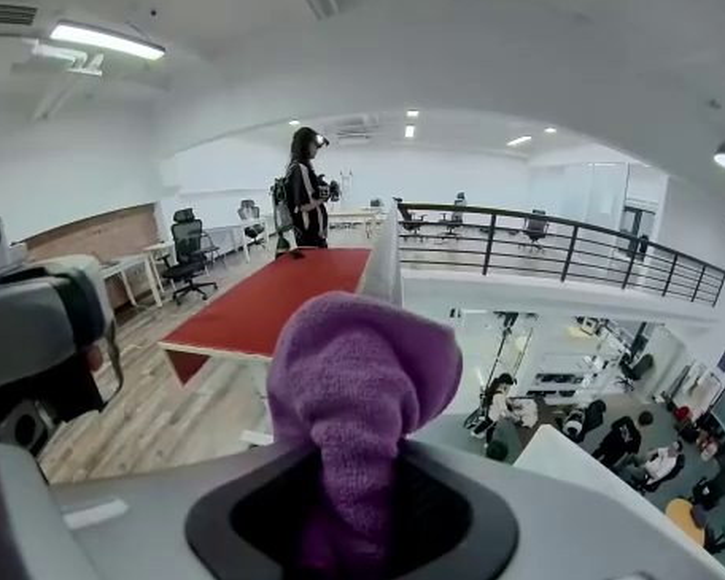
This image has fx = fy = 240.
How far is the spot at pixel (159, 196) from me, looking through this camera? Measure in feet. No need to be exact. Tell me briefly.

10 ft or so.

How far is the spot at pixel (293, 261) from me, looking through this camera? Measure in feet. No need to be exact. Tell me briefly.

5 ft or so.

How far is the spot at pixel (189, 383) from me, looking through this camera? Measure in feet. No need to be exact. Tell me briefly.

5 ft or so.

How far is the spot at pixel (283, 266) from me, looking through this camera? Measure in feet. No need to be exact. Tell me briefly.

4 ft or so.

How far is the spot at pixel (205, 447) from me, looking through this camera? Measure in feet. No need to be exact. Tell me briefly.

3 ft or so.

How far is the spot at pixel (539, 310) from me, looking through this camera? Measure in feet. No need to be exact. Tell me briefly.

9 ft or so.

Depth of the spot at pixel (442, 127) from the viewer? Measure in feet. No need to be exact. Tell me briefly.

19 ft, roughly.

